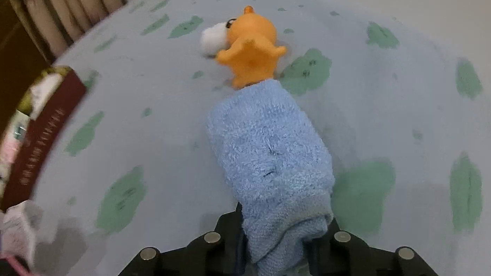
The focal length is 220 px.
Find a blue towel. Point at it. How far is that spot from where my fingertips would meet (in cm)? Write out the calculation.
Where the fingertips would meet: at (278, 201), depth ≈ 12.9 cm
Blue towel: at (275, 160), depth ≈ 10.2 cm
Forward = object depth - fingertip depth = 10.2 - 12.9 = -2.7 cm
Right of the fingertips ≈ -0.2 cm
Down from the fingertips ≈ -2.8 cm
Total distance = √(forward² + right² + down²) = √((-2.7)² + (-0.2)² + (-2.8)²) = 3.9 cm
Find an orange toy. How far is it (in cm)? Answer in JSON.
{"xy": [253, 55], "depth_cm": 16.3}
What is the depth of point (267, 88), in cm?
13.4
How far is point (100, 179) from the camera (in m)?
0.15
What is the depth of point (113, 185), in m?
0.14
